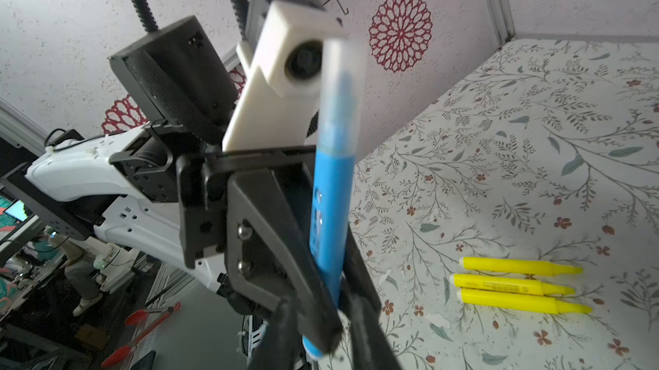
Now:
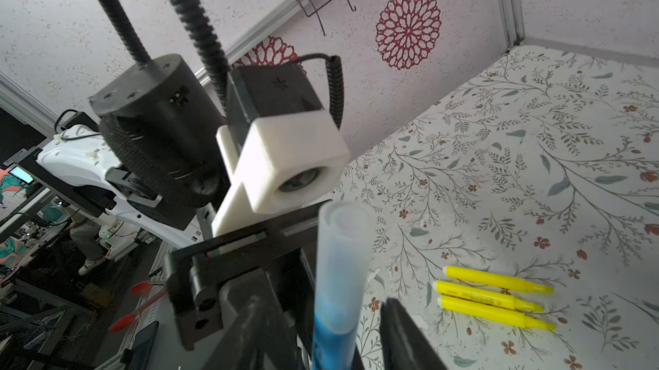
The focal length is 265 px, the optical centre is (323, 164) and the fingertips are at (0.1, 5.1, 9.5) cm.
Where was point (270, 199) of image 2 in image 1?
[281, 71]
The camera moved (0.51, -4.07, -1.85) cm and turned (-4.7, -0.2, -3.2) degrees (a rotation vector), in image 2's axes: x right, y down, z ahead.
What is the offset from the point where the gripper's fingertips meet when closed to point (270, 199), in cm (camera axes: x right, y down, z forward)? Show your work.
Match in image 1: (281, 71)
Lens distortion: small
With the camera's turn undone = (281, 71) rotated by (4.7, 0.2, 3.2) degrees = (287, 44)
Disparity in y = 44 - 199 = -155 px
Pixels from centre = 44 - 164 = -120 px
Depth = (focal length · move down - pixels from centre · move ahead) / disparity = (265 · (-4.07) - (-120) · (-1.85)) / (-155) = (-1078.55 - 222) / (-155) = -1300.55 / (-155) = 8.4 cm
Right of the camera = (x - centre x) · depth / focal length = (270 - 323) · 8.4 / 265 = -1.7 cm
Down from the camera = (y - centre y) · depth / focal length = (199 - 164) · 8.4 / 265 = 1.1 cm
From the fingertips = (right, down, depth) - fingertips = (-1.7, 1.1, 8.4) - (0.1, 5.1, 9.5) = (-1.8, -4.0, -1.1) cm
Would the fingertips close on that exact spot? no
